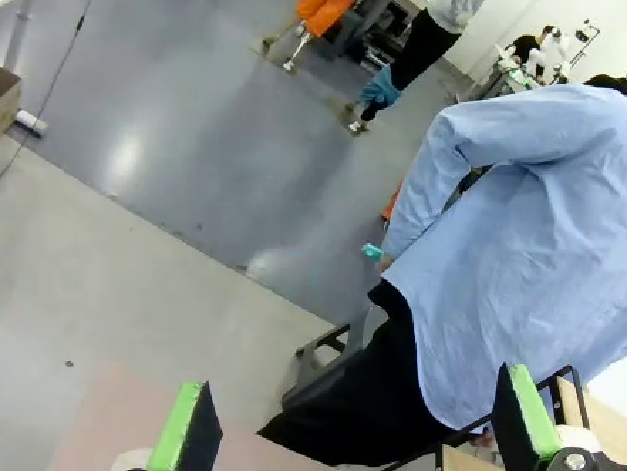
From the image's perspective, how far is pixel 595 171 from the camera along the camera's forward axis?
64.5cm

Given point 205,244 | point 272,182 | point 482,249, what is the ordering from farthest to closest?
point 272,182 → point 205,244 → point 482,249

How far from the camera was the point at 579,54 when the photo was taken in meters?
4.618

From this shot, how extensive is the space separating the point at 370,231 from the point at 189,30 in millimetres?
1772

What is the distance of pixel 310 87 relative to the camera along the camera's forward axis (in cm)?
355.2

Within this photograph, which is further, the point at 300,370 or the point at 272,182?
the point at 272,182

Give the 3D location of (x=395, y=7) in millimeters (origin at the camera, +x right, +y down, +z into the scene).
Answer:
(795, -2184, 4588)

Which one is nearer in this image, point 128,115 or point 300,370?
point 300,370

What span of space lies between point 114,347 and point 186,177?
945 mm

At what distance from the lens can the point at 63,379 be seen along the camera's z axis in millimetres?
1383

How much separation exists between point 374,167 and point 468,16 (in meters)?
1.145

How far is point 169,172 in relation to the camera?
7.266 ft

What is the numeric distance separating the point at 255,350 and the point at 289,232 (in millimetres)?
705

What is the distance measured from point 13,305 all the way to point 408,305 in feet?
4.123

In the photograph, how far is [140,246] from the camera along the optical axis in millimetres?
1869

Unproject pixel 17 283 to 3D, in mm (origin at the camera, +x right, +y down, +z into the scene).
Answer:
(-956, 159, 1476)

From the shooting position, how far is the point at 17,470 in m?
1.135

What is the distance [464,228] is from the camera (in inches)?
31.09

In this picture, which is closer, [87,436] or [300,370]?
[87,436]

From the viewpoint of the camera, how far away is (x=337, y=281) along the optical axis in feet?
7.813

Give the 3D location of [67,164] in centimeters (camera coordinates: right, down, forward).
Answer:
(-99.2, -28.5, 190.6)

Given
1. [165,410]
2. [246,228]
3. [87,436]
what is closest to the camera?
[87,436]

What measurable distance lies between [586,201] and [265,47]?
10.753ft
